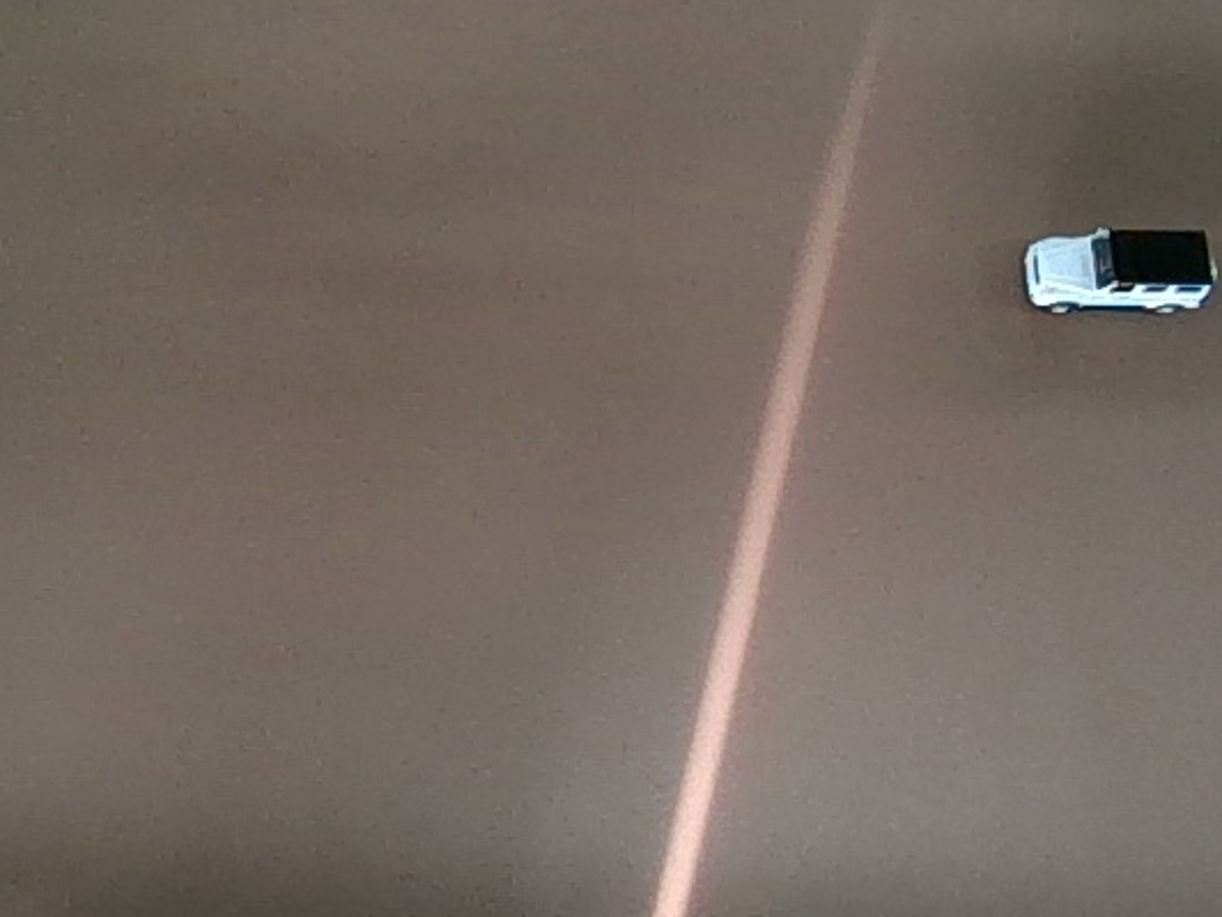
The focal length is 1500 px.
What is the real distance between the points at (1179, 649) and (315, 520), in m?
0.605
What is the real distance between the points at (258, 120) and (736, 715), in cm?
56.7
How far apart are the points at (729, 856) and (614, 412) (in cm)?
31.2
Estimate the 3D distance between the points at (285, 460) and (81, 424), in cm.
15.2
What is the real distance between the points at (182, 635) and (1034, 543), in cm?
60.0
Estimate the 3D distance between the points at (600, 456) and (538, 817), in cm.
25.3
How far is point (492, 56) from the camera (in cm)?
117.9
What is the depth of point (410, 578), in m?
1.050
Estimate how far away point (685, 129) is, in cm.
116.0
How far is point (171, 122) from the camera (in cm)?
116.3
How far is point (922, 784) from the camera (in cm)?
100.7
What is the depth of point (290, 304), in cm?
111.5
